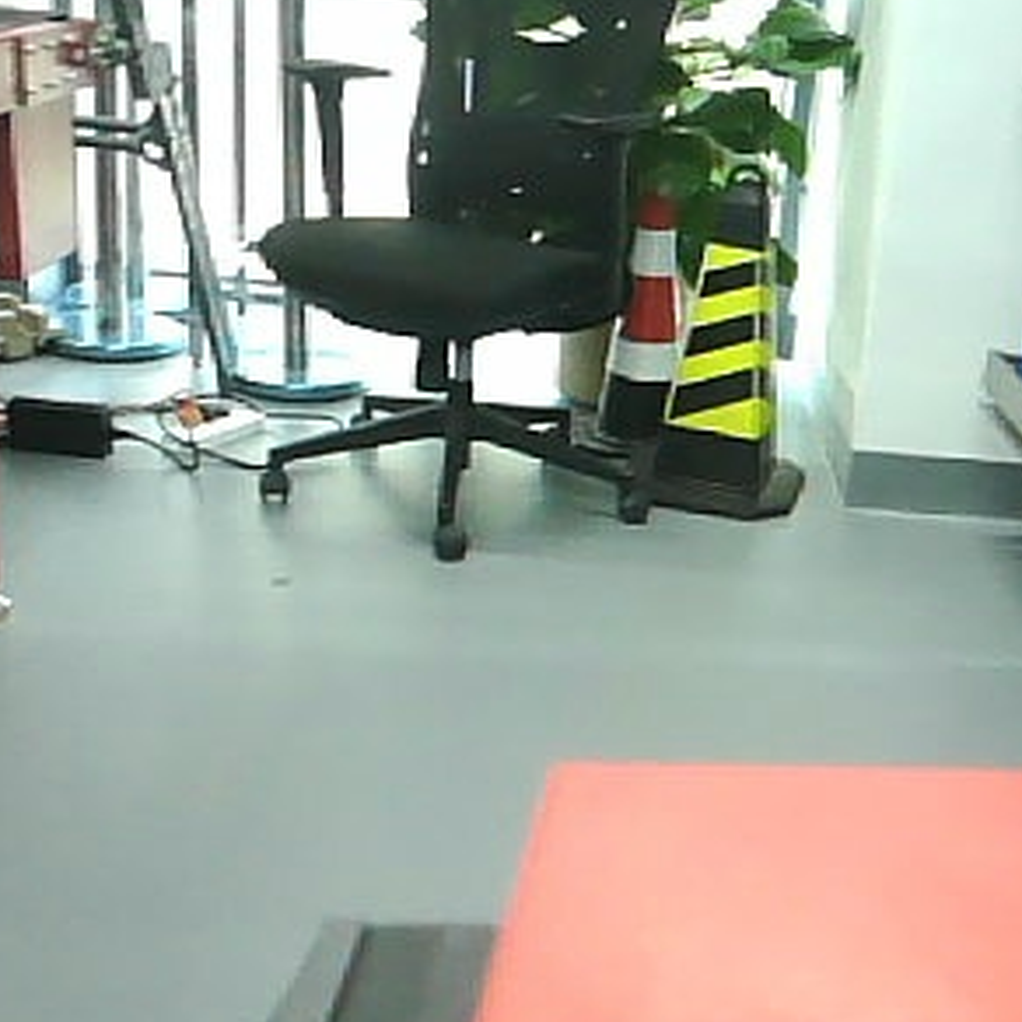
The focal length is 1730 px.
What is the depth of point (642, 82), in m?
3.305
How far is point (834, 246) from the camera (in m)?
3.947
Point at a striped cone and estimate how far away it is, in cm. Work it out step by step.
Pixel: (642, 369)
Endpoints: (627, 438), (675, 205)
Span in the image = √((675 - 627)² + (438 - 205)²) = 238 px
Physical span ≈ 50.2 cm
Distance from the camera = focal length · physical span / span in the image = 1730 · 50.2 / 238 = 364.9 cm
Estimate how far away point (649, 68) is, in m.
3.305
